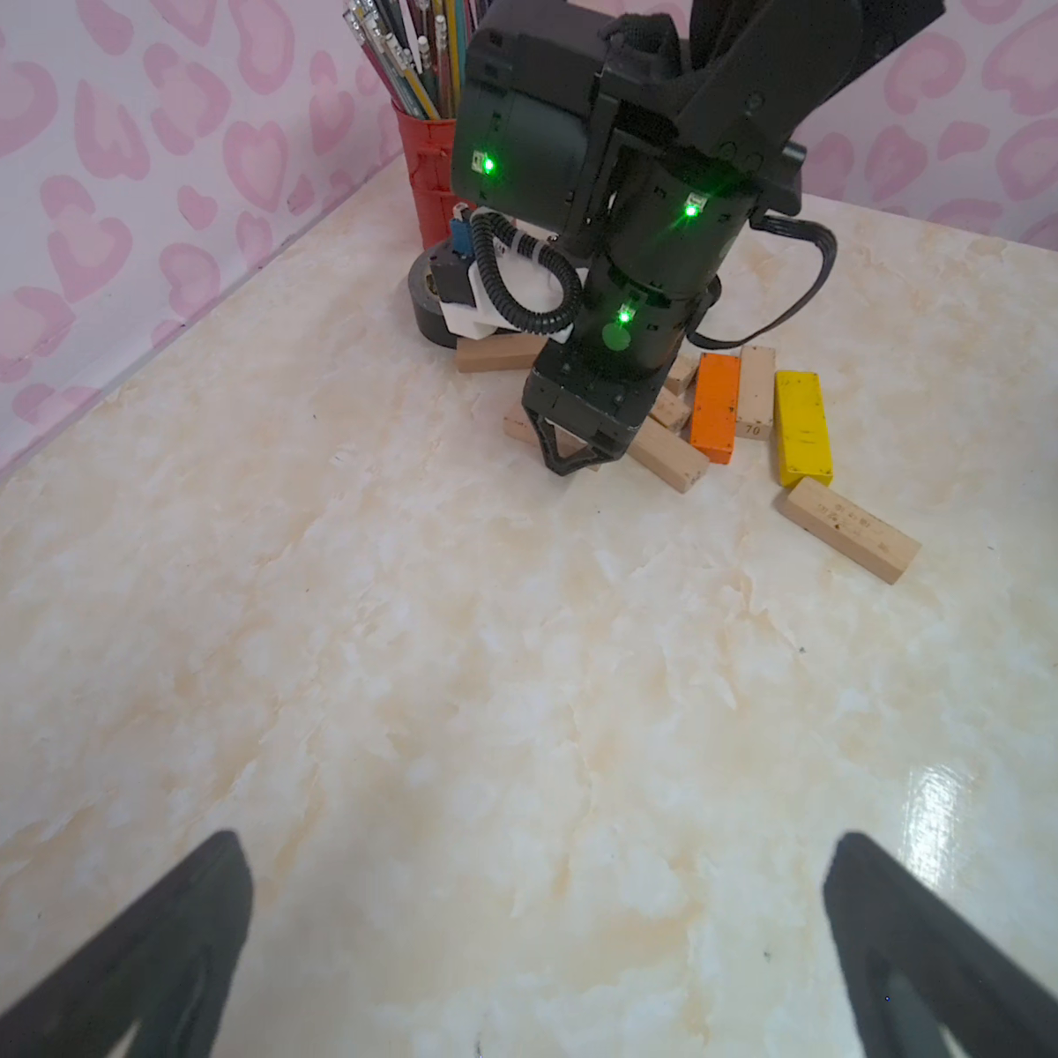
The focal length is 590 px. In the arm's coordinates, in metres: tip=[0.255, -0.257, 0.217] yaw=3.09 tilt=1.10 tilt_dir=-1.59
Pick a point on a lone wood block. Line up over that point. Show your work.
Lone wood block: at (852, 532)
Going straight down, the gripper lands at: (564, 940)
Gap right in the image ≈ 0.177 m
Gap up in the image ≈ 0.189 m
Image right, in the arm's axes = (cos(yaw), sin(yaw)) = (cos(3.09), sin(3.09)) = (-0.999, 0.052)
Image up, in the arm's axes = (-sin(yaw), cos(yaw)) = (-0.052, -0.999)
Move = gap right × image right + gap up × image up = 0.177 × (-0.999, 0.052) + 0.189 × (-0.052, -0.999) = (-0.187, -0.180) m
Target = tip + move = (0.255, -0.257) + (-0.187, -0.180) = (0.068, -0.437) m
Distance to move = √((-0.187)² + (-0.180)²) = 0.260 m
Lined up already (within 0.02 m)? 0.260 ≥ 0.02, so no
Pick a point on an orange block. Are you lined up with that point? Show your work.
Orange block: at (714, 408)
Going straight down, the gripper lands at: (564, 940)
Gap right in the image ≈ 0.113 m
Gap up in the image ≈ 0.289 m
Image right, in the arm's axes = (cos(yaw), sin(yaw)) = (cos(3.09), sin(3.09)) = (-0.999, 0.052)
Image up, in the arm's axes = (-sin(yaw), cos(yaw)) = (-0.052, -0.999)
Move = gap right × image right + gap up × image up = 0.113 × (-0.999, 0.052) + 0.289 × (-0.052, -0.999) = (-0.128, -0.283) m
Target = tip + move = (0.255, -0.257) + (-0.128, -0.283) = (0.127, -0.540) m
Distance to move = √((-0.128)² + (-0.283)²) = 0.311 m
Lined up (within 0.02 m)? 0.311 ≥ 0.02, so no
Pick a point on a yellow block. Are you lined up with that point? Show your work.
Yellow block: at (804, 440)
Going straight down, the gripper lands at: (564, 940)
Gap right in the image ≈ 0.167 m
Gap up in the image ≈ 0.258 m
Image right, in the arm's axes = (cos(yaw), sin(yaw)) = (cos(3.09), sin(3.09)) = (-0.999, 0.052)
Image up, in the arm's axes = (-sin(yaw), cos(yaw)) = (-0.052, -0.999)
Move = gap right × image right + gap up × image up = 0.167 × (-0.999, 0.052) + 0.258 × (-0.052, -0.999) = (-0.180, -0.249) m
Target = tip + move = (0.255, -0.257) + (-0.180, -0.249) = (0.075, -0.506) m
Distance to move = √((-0.180)² + (-0.249)²) = 0.307 m
Lined up (within 0.02 m)? 0.307 ≥ 0.02, so no
